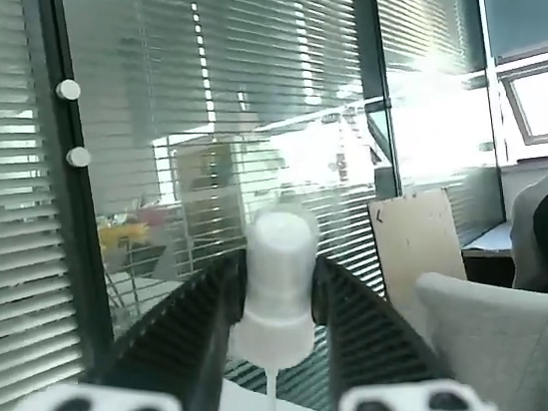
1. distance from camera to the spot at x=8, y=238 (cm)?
64.2 centimeters, roughly.
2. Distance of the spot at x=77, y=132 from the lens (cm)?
70.6 centimeters or so.
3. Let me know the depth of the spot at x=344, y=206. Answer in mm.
Around 1259 millimeters.
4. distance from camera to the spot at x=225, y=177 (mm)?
Roughly 950 millimeters from the viewpoint.
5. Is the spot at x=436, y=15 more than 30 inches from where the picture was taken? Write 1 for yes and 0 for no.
1
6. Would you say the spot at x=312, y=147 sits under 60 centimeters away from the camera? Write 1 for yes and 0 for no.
0
